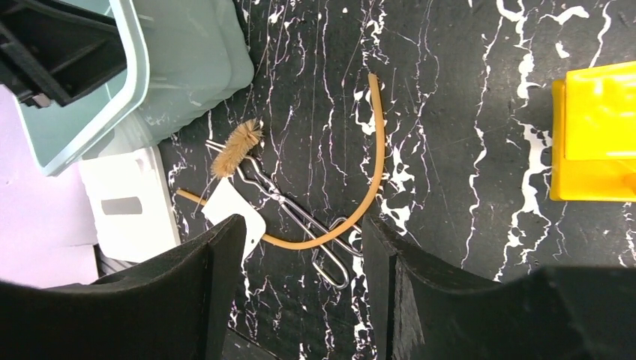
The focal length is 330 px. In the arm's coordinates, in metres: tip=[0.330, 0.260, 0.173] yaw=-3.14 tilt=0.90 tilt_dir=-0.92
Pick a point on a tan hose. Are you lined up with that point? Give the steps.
Tan hose: pixel (314, 243)
Going straight down, the gripper lands at: (419, 174)
Offset right in the picture ≈ -0.102 m
Offset up in the picture ≈ -0.082 m
Picture right, in the arm's axes = (cos(yaw), sin(yaw)) = (cos(-3.14), sin(-3.14)) = (-1.000, -0.002)
Picture up, in the arm's axes = (-sin(yaw), cos(yaw)) = (0.002, -1.000)
Move = offset right × picture right + offset up × picture up = -0.102 × (-1.000, -0.002) + (-0.082) × (0.002, -1.000) = (0.102, 0.082) m
New position = tip + move = (0.330, 0.260) + (0.102, 0.082) = (0.432, 0.342) m
Length of the move = √(0.102² + 0.082²) = 0.131 m
Lined up (within 0.02 m)? 0.131 ≥ 0.02, so no
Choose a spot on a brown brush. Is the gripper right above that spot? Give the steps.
Brown brush: pixel (246, 135)
Going straight down, the gripper lands at: (419, 174)
Offset right in the picture ≈ -0.183 m
Offset up in the picture ≈ 0.028 m
Picture right, in the arm's axes = (cos(yaw), sin(yaw)) = (cos(-3.14), sin(-3.14)) = (-1.000, -0.002)
Picture up, in the arm's axes = (-sin(yaw), cos(yaw)) = (0.002, -1.000)
Move = offset right × picture right + offset up × picture up = -0.183 × (-1.000, -0.002) + 0.028 × (0.002, -1.000) = (0.183, -0.028) m
New position = tip + move = (0.330, 0.260) + (0.183, -0.028) = (0.513, 0.232) m
Length of the move = √(0.183² + (-0.028)²) = 0.185 m
Lined up (within 0.02 m)? 0.185 ≥ 0.02, so no
